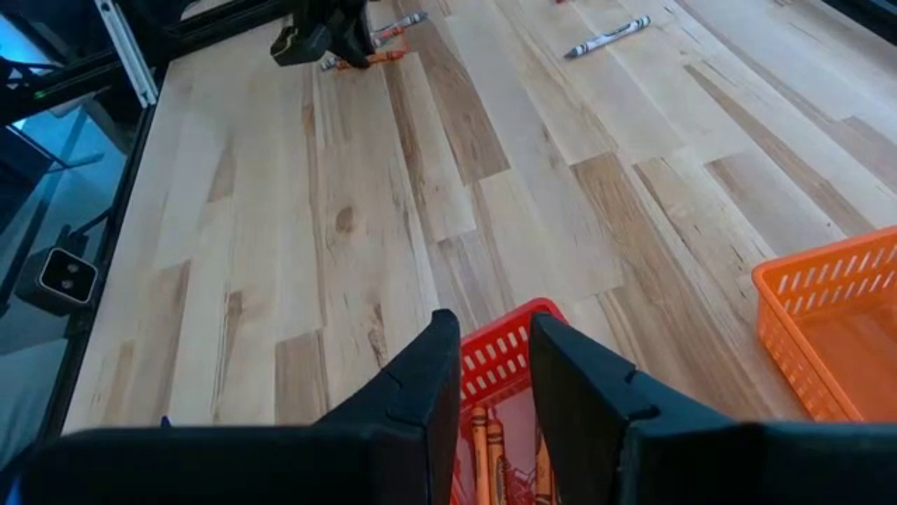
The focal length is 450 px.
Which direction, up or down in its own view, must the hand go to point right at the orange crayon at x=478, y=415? down
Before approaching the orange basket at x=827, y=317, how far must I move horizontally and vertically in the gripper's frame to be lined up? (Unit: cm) 20.4 cm to the right, 7.2 cm down
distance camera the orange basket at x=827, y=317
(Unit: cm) 26.1 cm
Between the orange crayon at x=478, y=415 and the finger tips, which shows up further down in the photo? the orange crayon at x=478, y=415
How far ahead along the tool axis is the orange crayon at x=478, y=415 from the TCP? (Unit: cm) 12.6 cm
